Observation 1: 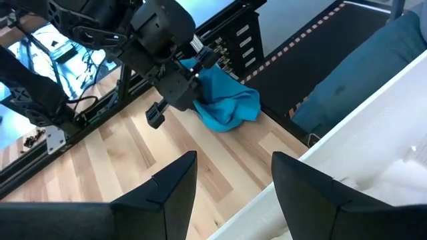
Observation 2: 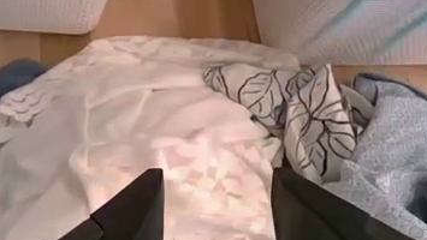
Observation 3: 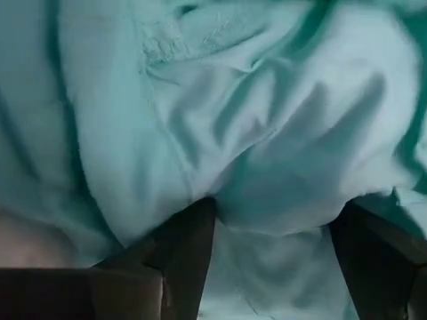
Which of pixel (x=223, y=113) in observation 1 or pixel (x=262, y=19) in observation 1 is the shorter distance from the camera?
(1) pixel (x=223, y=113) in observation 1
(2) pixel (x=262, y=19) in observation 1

1

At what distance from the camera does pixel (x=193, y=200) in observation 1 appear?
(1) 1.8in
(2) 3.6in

2

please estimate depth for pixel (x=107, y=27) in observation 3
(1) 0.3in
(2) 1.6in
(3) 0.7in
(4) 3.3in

4

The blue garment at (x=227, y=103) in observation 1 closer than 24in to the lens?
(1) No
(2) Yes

2

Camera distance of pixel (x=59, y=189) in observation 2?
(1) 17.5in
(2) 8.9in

2

